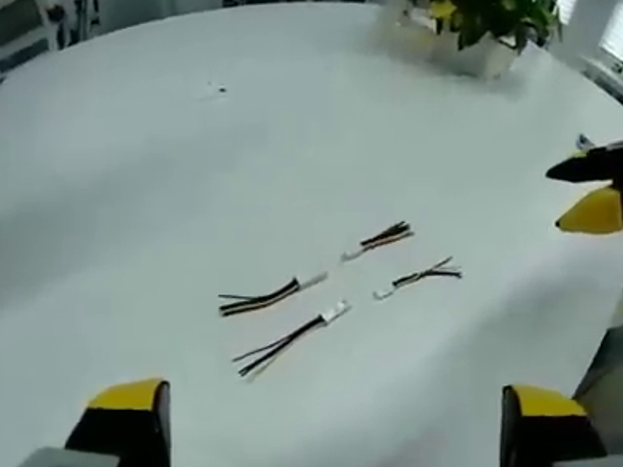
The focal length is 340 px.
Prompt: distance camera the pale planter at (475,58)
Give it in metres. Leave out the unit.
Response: 0.612

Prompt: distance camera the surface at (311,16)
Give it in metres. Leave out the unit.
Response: 0.830

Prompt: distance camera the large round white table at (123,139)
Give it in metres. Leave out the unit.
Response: 0.389

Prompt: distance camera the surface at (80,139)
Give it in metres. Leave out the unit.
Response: 0.385

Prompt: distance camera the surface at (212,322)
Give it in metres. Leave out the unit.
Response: 0.250

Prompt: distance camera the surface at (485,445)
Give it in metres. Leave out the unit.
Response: 0.194

